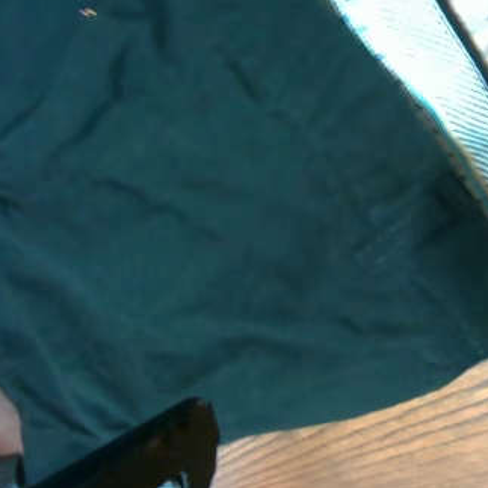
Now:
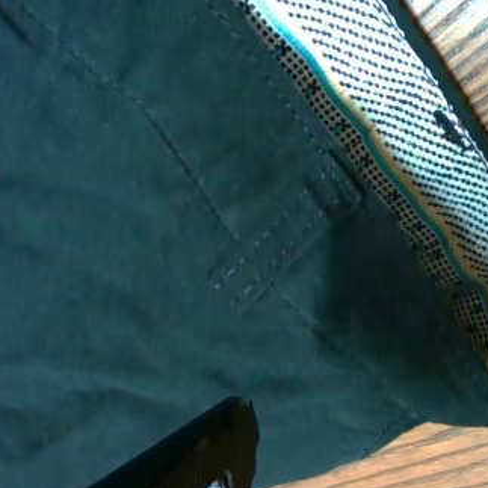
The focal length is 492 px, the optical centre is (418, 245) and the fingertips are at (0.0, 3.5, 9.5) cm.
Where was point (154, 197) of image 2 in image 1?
[318, 198]
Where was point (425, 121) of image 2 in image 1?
out of view
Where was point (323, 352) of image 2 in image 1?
[426, 304]
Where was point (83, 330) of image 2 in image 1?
[244, 290]
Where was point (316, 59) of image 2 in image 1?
[441, 115]
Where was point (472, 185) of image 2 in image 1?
out of view
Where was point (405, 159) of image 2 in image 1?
out of view
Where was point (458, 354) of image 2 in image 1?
out of view
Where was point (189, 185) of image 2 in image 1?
[346, 190]
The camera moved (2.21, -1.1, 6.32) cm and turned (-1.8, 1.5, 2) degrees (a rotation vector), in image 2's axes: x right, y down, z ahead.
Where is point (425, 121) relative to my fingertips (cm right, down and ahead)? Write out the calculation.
Match in image 1: out of view, so can't triangulate
Estimated depth: about 10.7 cm
Right of the camera = (x - centre x) * depth / focal length = (425 - 418) * 10.7 / 492 = 0.2 cm
Down from the camera = (y - centre y) * depth / focal length = (121 - 245) * 10.7 / 492 = -2.7 cm
Offset = (right, down, depth) - fingertips = (0.2, -2.7, 10.7) - (0.0, 3.5, 9.5) = (0.2, -6.2, 1.2) cm
Is that point where the fingertips would close? no
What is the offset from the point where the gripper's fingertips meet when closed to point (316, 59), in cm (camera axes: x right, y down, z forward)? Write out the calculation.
Match in image 1: (441, 115)
Lens distortion: small
Corrected for the turn = (441, 115) rotated by (1.8, -1.5, -2) degrees = (423, 98)
Shift in x = 423 - 316 = 107 px
Pixels from centre = 423 - 418 = 5 px
Depth = (focal length * move right - pixels from centre * move ahead) / shift = (492 * 2.21 - 5 * 6.32) / 107 = (1087.32 - 31.6) / 107 = 1055.72 / 107 = 9.9 cm
Right of the camera = (x - centre x) * depth / focal length = (316 - 418) * 9.9 / 492 = -2.1 cm
Down from the camera = (y - centre y) * depth / focal length = (59 - 245) * 9.9 / 492 = -3.7 cm
Offset = (right, down, depth) - fingertips = (-2.1, -3.7, 9.9) - (0.0, 3.5, 9.5) = (-2.1, -7.2, 0.4) cm
Is that point where the fingertips would close? no
